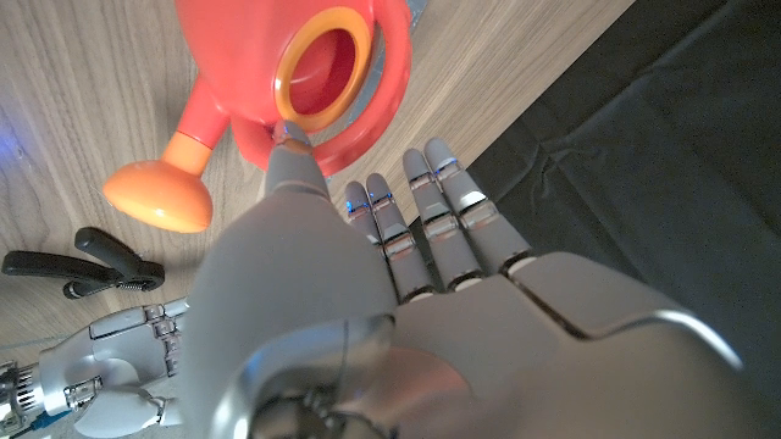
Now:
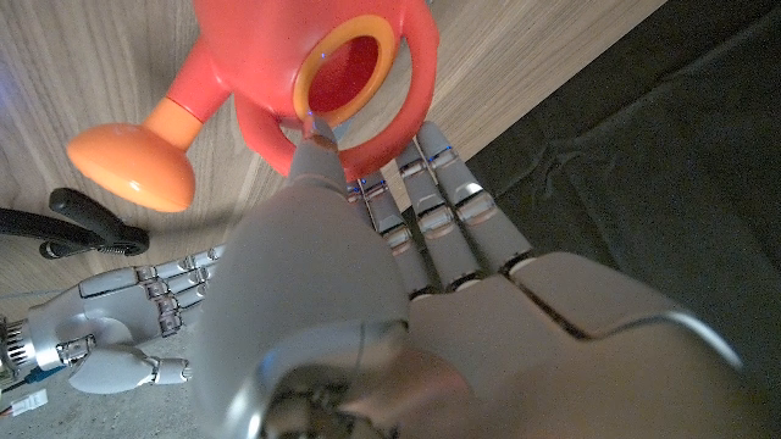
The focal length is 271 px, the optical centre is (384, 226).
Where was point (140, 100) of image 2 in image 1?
[159, 138]
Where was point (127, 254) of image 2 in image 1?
[144, 289]
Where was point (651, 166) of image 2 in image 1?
[641, 154]
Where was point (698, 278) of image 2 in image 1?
[705, 257]
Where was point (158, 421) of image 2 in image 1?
out of view
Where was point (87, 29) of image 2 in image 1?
[114, 79]
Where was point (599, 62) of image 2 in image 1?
[578, 65]
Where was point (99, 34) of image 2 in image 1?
[124, 82]
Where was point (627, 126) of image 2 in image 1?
[613, 119]
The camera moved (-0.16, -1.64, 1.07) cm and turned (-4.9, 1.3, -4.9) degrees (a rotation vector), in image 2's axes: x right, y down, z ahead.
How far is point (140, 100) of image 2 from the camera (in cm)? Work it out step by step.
In image 1: (159, 138)
Lens distortion: small, but non-square pixels can throw off triangulation
Depth by eye ≈ 22.7 cm
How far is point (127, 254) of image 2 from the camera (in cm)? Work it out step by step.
In image 1: (144, 289)
Lens distortion: small
Without the rotation = (144, 289) rotated by (4.9, -1.3, 4.9) degrees = (132, 245)
Parallax in y = 245 - 254 = -9 px, too small to triangulate
Depth by eye ≈ 40.0 cm
